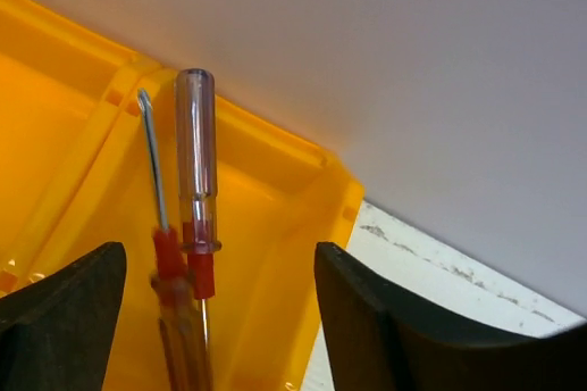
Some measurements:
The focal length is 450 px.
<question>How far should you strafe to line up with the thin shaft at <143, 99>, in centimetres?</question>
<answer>left by 3.5 centimetres</answer>
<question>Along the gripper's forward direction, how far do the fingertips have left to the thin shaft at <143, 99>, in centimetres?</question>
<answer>7.9 centimetres</answer>
